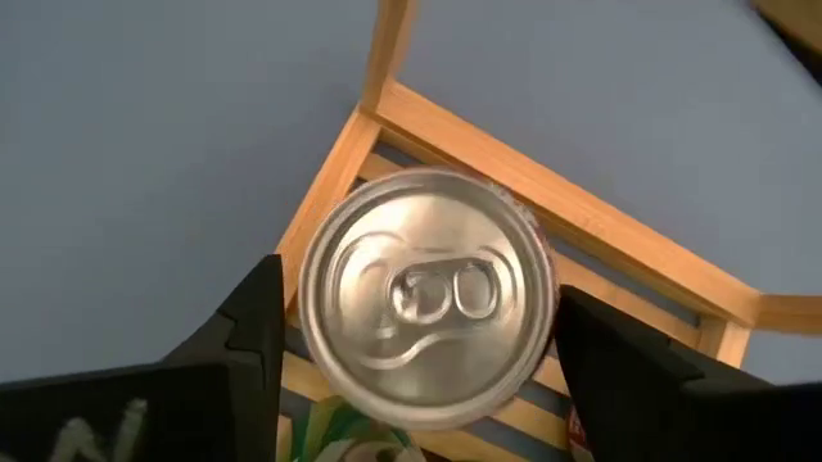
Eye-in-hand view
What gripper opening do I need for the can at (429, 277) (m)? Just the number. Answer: 0.053
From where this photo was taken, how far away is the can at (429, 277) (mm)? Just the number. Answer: 85
